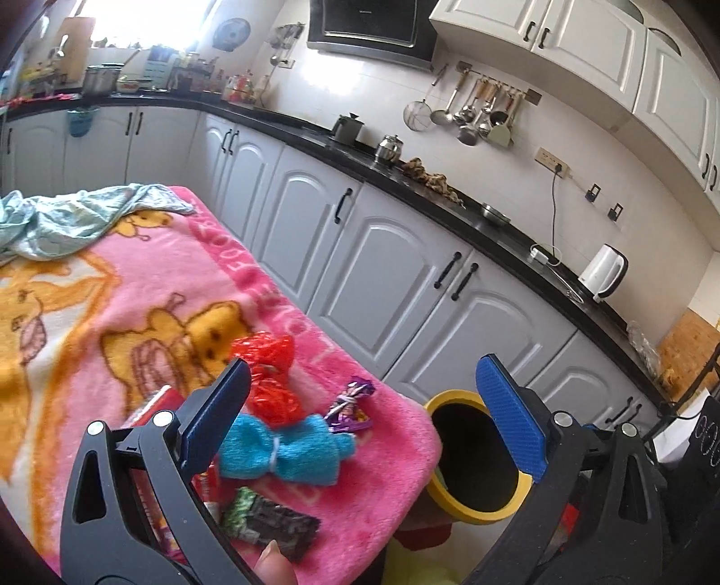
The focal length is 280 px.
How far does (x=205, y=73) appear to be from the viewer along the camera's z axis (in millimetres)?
1341

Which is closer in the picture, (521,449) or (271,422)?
(521,449)

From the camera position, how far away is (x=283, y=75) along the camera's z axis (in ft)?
5.025

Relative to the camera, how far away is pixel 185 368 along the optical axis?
0.252 metres

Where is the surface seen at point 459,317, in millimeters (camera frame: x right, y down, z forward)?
(298, 95, 793)

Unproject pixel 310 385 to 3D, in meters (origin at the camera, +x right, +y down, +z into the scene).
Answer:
(-0.061, 0.122, 0.322)

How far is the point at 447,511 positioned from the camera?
0.280 meters

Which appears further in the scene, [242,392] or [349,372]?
[349,372]

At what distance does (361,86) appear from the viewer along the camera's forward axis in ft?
4.256

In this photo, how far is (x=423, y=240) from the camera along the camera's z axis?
794 mm

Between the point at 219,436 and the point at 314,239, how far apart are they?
37.90 inches

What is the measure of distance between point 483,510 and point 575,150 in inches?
54.21

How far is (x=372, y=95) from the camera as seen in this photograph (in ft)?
4.205

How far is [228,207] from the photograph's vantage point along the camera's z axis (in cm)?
124.3

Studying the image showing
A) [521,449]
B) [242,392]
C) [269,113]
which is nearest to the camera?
[521,449]

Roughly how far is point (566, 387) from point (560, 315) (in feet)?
0.821

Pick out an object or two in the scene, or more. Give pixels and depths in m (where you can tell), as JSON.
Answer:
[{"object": "dark wrapper", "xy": [270, 526]}, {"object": "black counter", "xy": [429, 198], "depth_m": 0.781}, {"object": "pink blanket", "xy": [135, 288], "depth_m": 0.292}, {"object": "kettle", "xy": [603, 270]}, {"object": "yellow-rimmed bin", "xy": [472, 454], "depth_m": 0.503}, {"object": "purple candy wrapper", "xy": [351, 405], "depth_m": 0.294}]

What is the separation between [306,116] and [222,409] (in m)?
1.860
